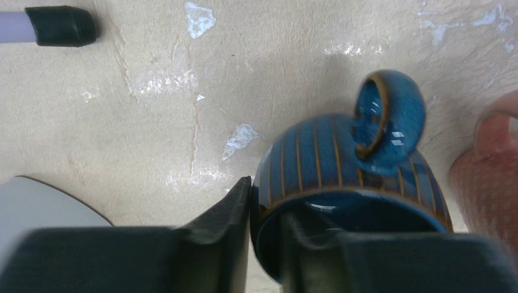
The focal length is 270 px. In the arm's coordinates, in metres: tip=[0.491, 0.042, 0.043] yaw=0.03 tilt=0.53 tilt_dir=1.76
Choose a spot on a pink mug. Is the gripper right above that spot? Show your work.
Pink mug: pixel (484, 169)
Spot straight below the gripper: (260, 197)
Error right in the image ≈ 0.112 m
Error up in the image ≈ 0.021 m
Image right, in the arm's axes = (cos(yaw), sin(yaw)) = (cos(0.03), sin(0.03)) = (1.000, 0.030)
Image up, in the arm's axes = (-sin(yaw), cos(yaw)) = (-0.030, 1.000)
Move = error right × image right + error up × image up = 0.112 × (1.000, 0.030) + 0.021 × (-0.030, 1.000) = (0.111, 0.024) m
New position = tip + move = (0.491, 0.042) + (0.111, 0.024) = (0.602, 0.066) m
Length of the move = √(0.111² + 0.024²) = 0.114 m
Lined up (within 0.02 m)? 0.114 ≥ 0.02, so no
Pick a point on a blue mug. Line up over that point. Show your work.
Blue mug: pixel (344, 166)
Spot straight below the gripper: (260, 197)
Error right in the image ≈ 0.035 m
Error up in the image ≈ 0.034 m
Image right, in the arm's axes = (cos(yaw), sin(yaw)) = (cos(0.03), sin(0.03)) = (1.000, 0.030)
Image up, in the arm's axes = (-sin(yaw), cos(yaw)) = (-0.030, 1.000)
Move = error right × image right + error up × image up = 0.035 × (1.000, 0.030) + 0.034 × (-0.030, 1.000) = (0.034, 0.035) m
New position = tip + move = (0.491, 0.042) + (0.034, 0.035) = (0.525, 0.077) m
Length of the move = √(0.034² + 0.035²) = 0.049 m
Lined up to begin with (within 0.02 m)? 0.049 ≥ 0.02, so no
